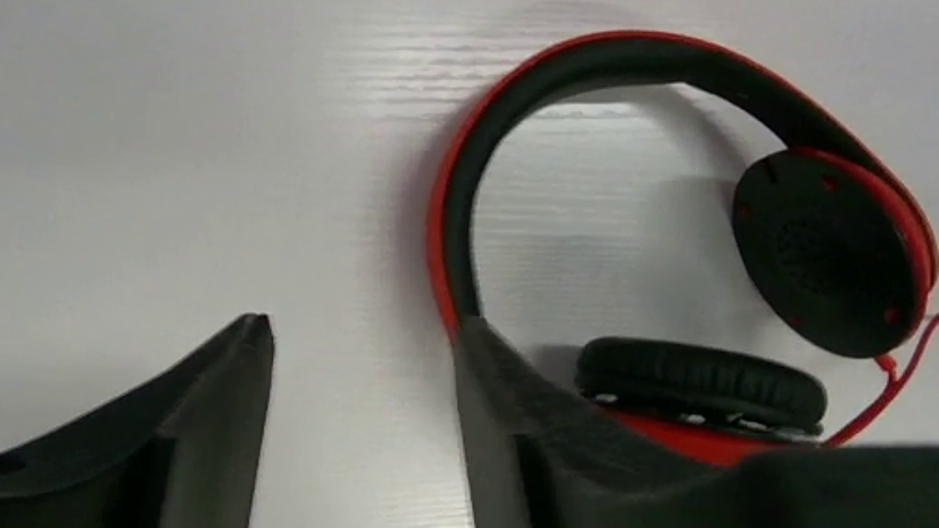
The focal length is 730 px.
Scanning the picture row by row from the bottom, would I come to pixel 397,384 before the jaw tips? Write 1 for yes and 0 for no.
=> 1.
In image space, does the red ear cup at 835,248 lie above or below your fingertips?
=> Above.
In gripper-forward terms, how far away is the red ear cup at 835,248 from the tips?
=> 89 mm.
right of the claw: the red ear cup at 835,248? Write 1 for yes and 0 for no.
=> 1
